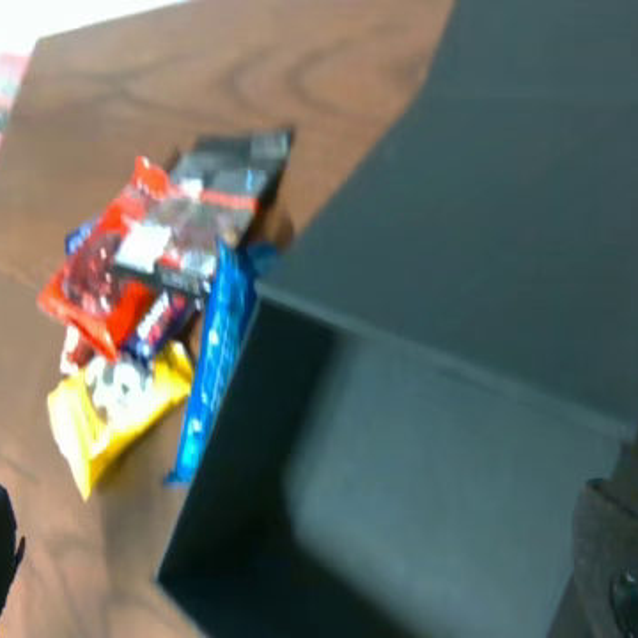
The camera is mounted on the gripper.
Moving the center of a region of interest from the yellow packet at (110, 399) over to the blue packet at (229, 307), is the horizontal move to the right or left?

Right

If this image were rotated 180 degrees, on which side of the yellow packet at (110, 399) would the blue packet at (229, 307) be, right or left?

Left

